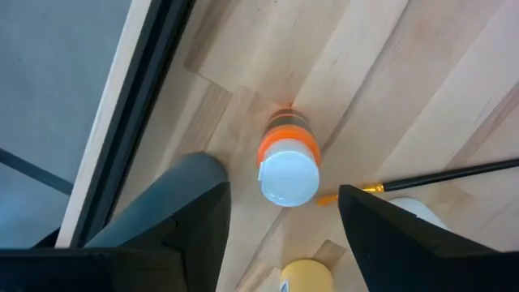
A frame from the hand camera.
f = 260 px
If someone wrongly assumed the small orange-and-black paint bottle at (286, 162) and the thin brush at (430, 176) were equally far from the camera, would they underestimate or overestimate how big the small orange-and-black paint bottle at (286, 162) is compared with the thin brush at (430, 176)?
overestimate
Which answer, right or left, is the true side of the gripper where the thin brush at (430, 176) sits in the camera view?
right
Would the small orange-and-black paint bottle at (286, 162) need a longer hook than the thin brush at (430, 176) to pull it in to the camera?
no
Would nudging the small orange-and-black paint bottle at (286, 162) rightward in the camera's view give it more room from the thin brush at (430, 176)?
no
